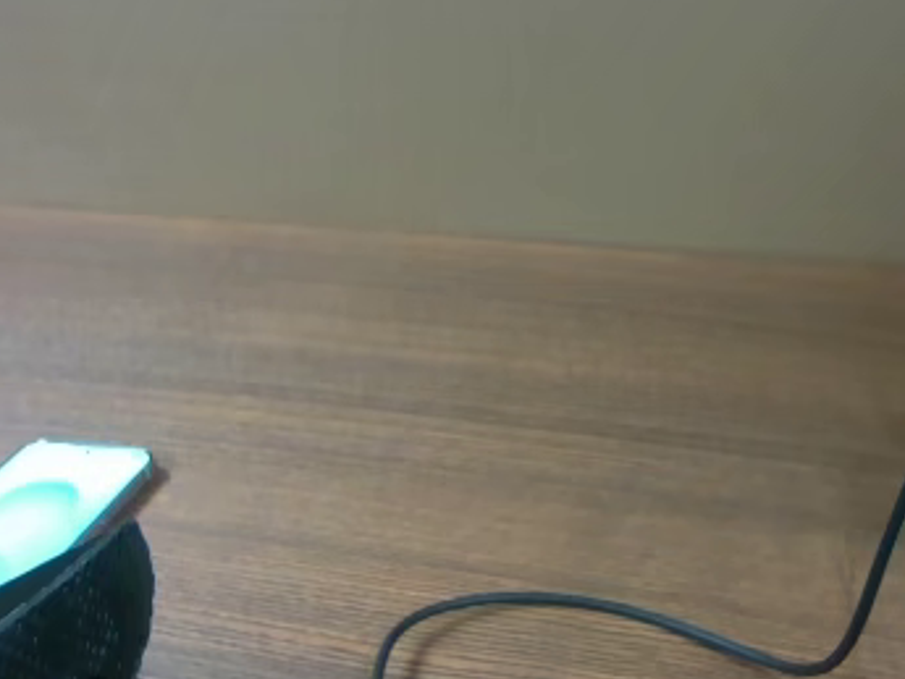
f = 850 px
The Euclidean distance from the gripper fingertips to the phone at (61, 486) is 366 mm.
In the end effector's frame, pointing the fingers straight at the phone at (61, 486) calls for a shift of 226 mm left and 176 mm down.
